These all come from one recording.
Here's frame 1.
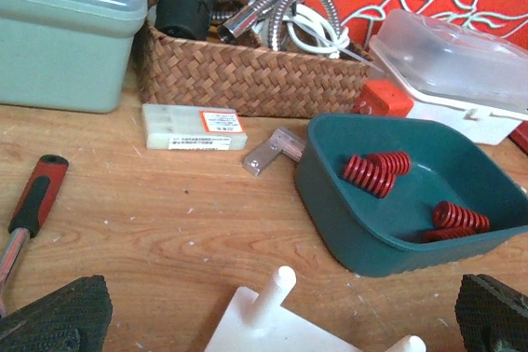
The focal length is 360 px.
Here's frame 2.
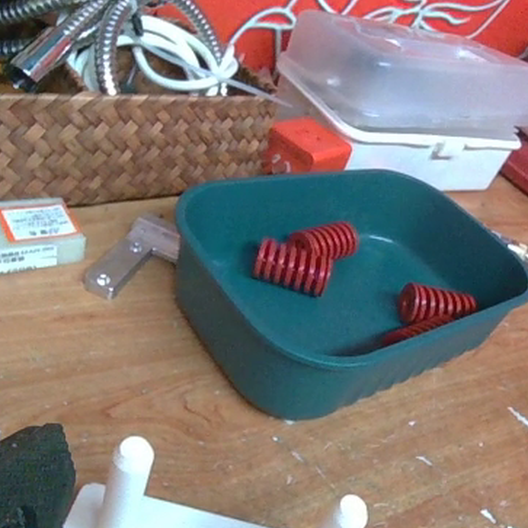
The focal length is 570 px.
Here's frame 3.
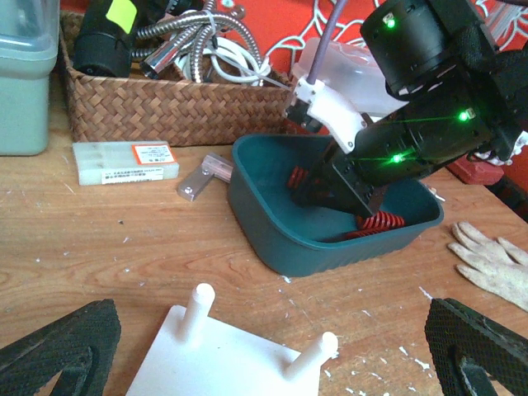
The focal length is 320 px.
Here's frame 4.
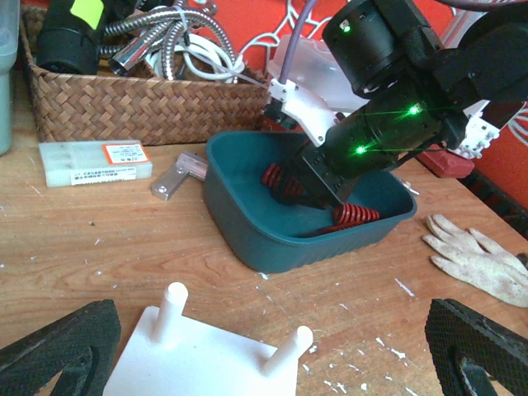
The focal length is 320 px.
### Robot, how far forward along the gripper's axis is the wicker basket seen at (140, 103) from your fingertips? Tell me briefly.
10.9 inches.

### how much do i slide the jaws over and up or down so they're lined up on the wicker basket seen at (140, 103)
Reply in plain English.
5.5 inches to the left and 0.8 inches up, then it's aligned.

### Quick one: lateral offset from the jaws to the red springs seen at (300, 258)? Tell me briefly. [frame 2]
That's 1.2 inches to the left.

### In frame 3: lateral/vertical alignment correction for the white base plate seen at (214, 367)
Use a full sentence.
Move the gripper 1.5 inches to the left and 4.8 inches down.

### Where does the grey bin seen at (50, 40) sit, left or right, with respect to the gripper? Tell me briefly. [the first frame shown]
The answer is left.

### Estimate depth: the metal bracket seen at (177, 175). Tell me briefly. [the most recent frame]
I'd say 14.1 inches.

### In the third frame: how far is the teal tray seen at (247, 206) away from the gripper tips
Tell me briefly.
It's 8.4 inches.

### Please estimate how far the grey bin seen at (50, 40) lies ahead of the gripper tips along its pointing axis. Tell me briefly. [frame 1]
8.3 inches in the pointing direction.

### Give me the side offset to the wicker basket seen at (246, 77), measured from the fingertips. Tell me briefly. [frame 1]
Roughly 1.5 inches to the left.

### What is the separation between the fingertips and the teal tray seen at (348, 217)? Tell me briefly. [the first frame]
roughly 7.7 inches

